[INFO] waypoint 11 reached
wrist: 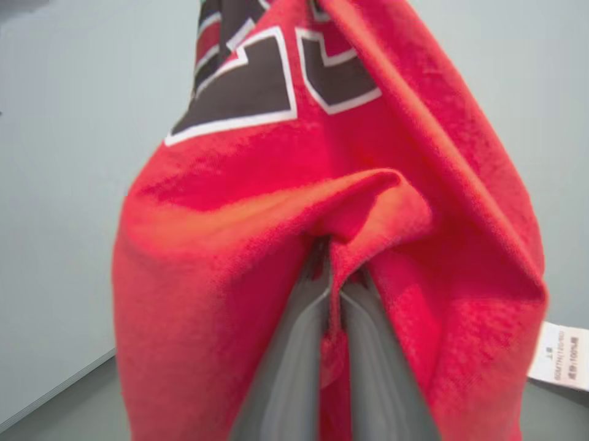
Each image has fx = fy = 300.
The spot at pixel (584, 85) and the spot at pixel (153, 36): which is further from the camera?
spot at pixel (153, 36)
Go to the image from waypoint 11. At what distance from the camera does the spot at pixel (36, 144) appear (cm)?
47.4
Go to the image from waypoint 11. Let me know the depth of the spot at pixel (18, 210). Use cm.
47.6
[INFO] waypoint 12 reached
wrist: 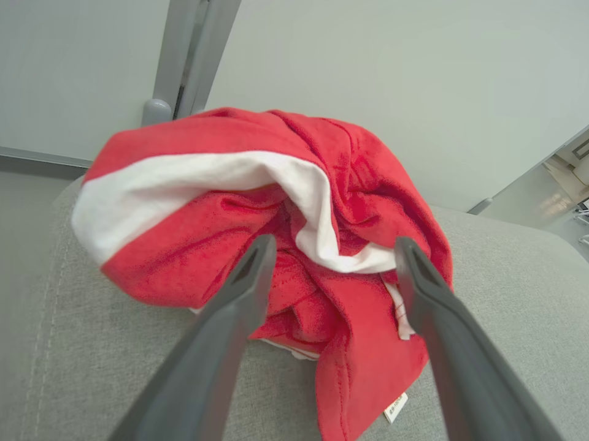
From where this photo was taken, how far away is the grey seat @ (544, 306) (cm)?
42.5
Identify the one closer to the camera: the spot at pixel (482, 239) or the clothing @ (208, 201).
clothing @ (208, 201)
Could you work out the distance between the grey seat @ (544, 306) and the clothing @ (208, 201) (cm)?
53.3
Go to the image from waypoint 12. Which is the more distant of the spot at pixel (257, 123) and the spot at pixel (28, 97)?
spot at pixel (28, 97)
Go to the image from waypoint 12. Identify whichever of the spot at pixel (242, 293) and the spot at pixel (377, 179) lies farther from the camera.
spot at pixel (377, 179)
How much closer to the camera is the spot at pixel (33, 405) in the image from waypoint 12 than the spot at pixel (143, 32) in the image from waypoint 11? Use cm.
35.4
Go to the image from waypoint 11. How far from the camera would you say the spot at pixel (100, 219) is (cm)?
57.2
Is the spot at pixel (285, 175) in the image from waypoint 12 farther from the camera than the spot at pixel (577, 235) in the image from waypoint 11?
no
